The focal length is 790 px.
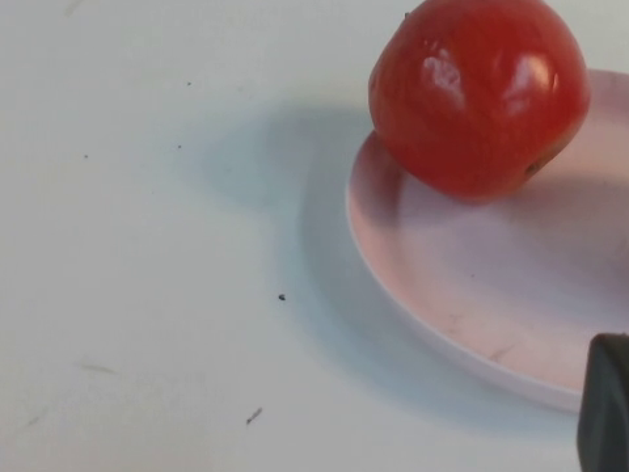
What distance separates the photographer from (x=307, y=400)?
0.846ft

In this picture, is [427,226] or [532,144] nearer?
[532,144]

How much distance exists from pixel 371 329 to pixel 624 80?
0.177 meters

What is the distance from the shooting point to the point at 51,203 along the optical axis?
0.336m

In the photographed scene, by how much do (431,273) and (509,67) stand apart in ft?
0.259

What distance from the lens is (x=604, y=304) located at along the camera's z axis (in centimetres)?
28.1

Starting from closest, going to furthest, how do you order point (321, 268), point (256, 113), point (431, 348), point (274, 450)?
point (274, 450) → point (431, 348) → point (321, 268) → point (256, 113)

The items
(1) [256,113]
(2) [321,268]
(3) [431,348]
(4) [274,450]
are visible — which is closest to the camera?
(4) [274,450]

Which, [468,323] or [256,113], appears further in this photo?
[256,113]

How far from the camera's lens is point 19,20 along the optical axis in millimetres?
454

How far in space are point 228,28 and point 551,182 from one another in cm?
20.7

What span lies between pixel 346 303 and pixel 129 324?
0.077m

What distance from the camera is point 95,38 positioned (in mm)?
437

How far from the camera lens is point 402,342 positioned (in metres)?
0.274

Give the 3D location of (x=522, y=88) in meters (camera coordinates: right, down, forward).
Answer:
(0.071, -0.051, 0.271)

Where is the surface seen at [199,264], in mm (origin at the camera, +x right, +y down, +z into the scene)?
(-44, 11, 307)

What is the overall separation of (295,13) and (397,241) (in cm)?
20.2

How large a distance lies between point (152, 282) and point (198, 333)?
0.106ft

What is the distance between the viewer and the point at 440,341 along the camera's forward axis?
0.259 m

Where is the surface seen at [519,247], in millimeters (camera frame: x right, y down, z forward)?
(79, 4, 303)

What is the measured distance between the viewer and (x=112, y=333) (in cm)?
28.2

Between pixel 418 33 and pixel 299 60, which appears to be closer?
pixel 418 33

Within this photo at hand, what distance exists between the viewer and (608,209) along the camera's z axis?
0.317 m
